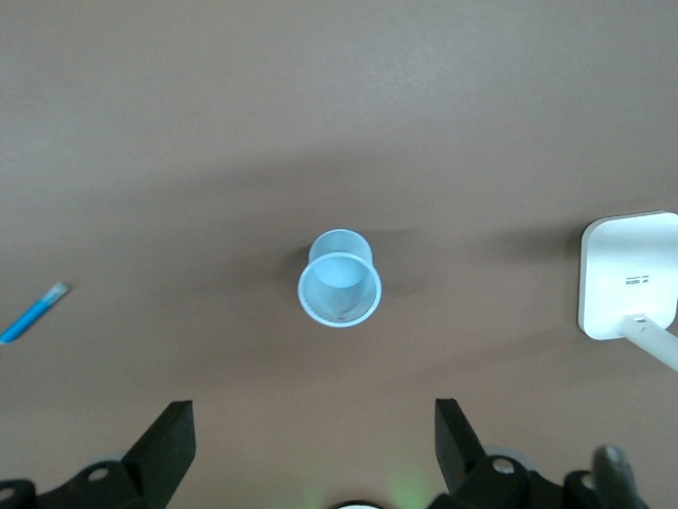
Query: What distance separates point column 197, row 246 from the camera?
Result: 53.5 cm.
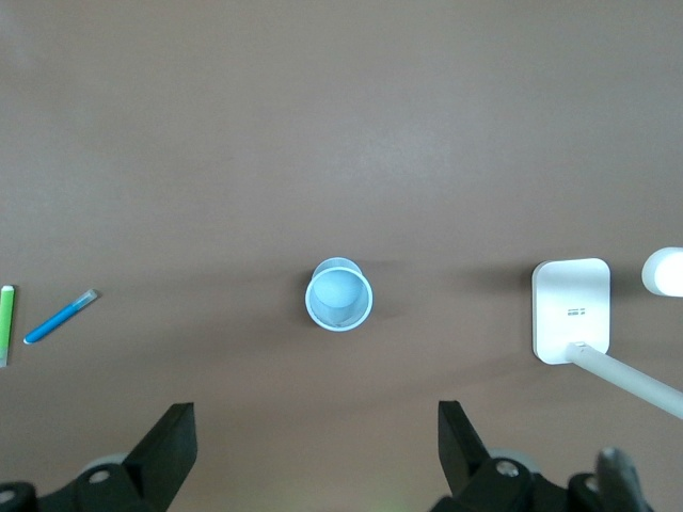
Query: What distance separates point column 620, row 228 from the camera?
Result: 65.3 cm.
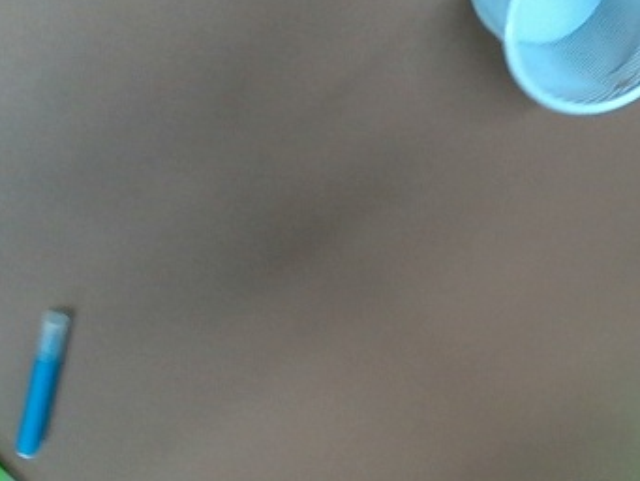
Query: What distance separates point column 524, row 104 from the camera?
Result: 43.9 cm.
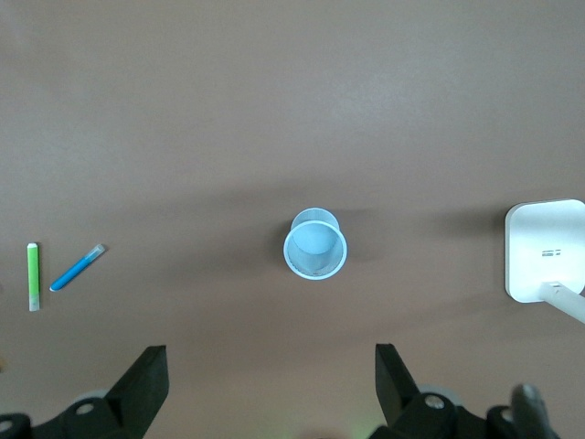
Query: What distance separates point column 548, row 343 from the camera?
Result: 61.7 cm.
